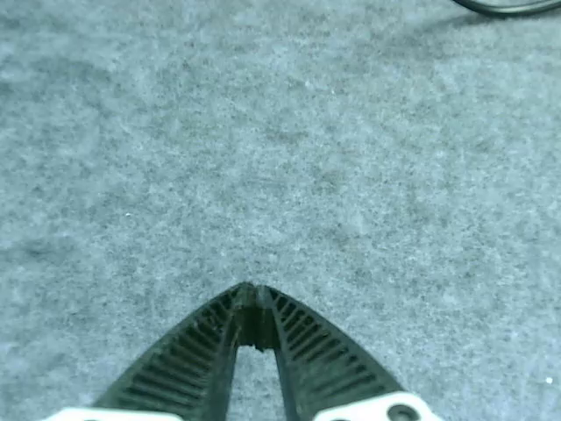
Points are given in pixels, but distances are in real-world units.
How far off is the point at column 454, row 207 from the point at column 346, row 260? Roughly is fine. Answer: 5 cm
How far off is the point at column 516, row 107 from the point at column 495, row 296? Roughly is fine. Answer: 8 cm
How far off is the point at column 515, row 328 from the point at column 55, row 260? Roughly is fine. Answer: 17 cm
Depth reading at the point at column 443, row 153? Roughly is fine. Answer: 16 cm
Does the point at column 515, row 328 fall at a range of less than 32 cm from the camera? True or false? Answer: true
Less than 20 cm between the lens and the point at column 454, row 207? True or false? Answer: true
